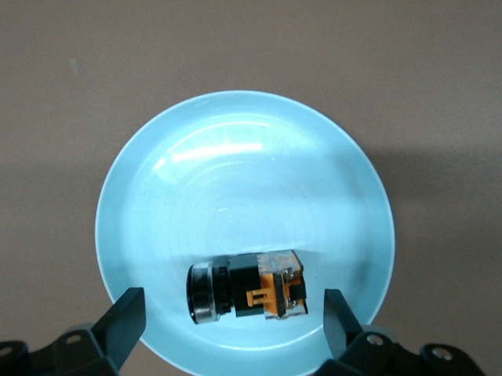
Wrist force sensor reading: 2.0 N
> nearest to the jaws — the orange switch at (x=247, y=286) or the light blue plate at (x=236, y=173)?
The orange switch
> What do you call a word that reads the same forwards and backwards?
A palindrome
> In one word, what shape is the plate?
Round
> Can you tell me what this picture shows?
A black and orange switch-like part with a clear section lies on a light blue plate on a brownish surface, with two black gripper fingers at the bottom.
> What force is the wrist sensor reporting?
2.0 N
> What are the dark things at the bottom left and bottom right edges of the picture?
The gripper's fingers
